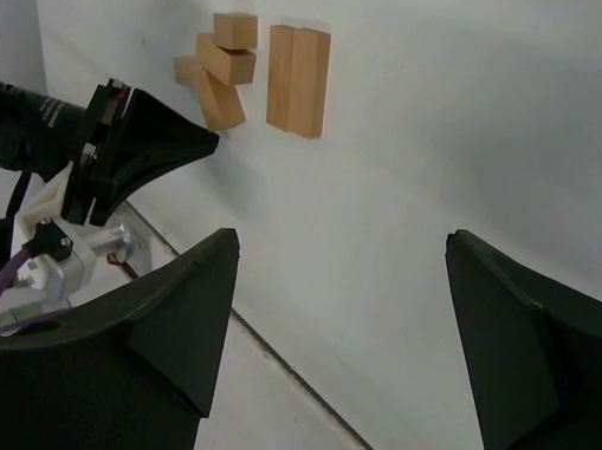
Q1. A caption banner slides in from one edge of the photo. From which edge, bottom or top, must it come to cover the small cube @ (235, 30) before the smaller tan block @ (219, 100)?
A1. top

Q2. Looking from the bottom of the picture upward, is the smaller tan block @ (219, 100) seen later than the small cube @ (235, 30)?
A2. no

